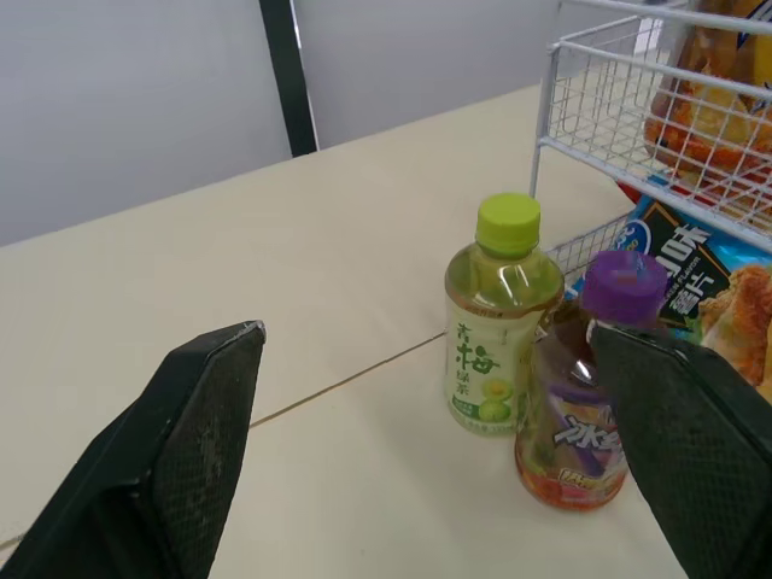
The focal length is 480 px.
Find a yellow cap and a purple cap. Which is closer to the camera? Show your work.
Yellow cap: at (508, 216), depth ≈ 21.9 cm
Purple cap: at (625, 282), depth ≈ 17.9 cm
Depths: 17.9 < 21.9
Closer: purple cap
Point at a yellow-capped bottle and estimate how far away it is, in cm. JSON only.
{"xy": [502, 284], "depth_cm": 23.2}
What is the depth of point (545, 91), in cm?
26.6
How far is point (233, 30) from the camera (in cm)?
66.4
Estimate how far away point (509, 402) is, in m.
0.278
